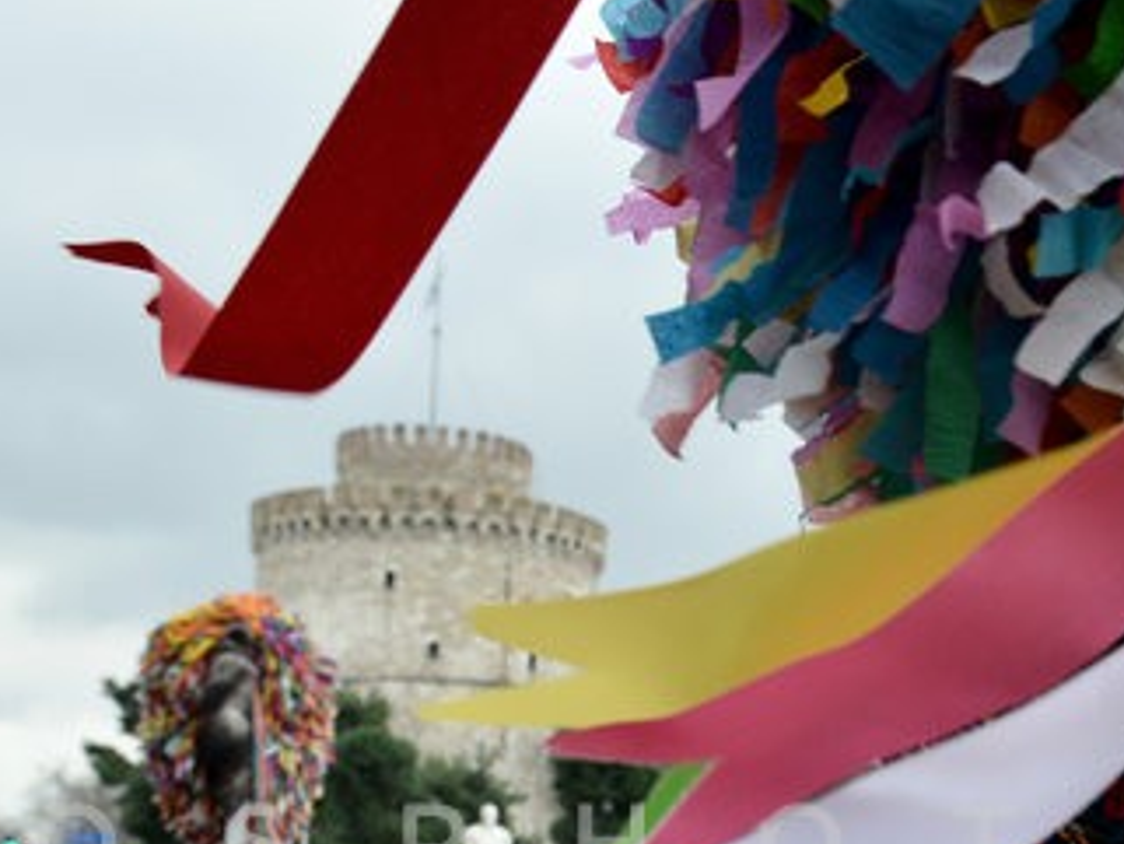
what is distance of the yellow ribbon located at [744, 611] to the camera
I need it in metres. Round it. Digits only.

1.22

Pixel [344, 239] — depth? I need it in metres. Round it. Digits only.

1.23

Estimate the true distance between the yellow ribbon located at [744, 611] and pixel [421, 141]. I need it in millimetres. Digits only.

217

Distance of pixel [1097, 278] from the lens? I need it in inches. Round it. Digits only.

51

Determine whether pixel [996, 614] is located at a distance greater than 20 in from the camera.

Yep

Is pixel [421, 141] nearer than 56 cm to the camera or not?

Nope

